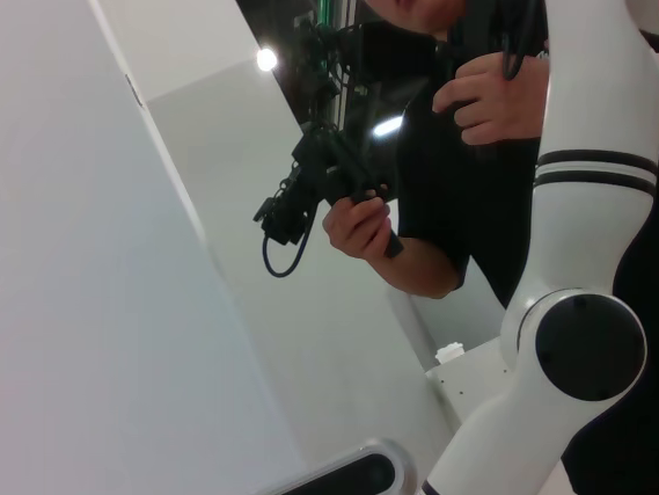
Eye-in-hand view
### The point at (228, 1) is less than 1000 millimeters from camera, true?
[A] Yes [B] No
[B]

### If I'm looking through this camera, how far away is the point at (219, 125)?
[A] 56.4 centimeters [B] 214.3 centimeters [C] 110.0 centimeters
[B]

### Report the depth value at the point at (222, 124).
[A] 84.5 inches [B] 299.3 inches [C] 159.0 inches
[A]

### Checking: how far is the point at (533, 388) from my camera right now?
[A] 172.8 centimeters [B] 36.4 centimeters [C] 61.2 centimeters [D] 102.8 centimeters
[B]

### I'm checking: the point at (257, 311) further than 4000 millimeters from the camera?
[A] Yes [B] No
[B]

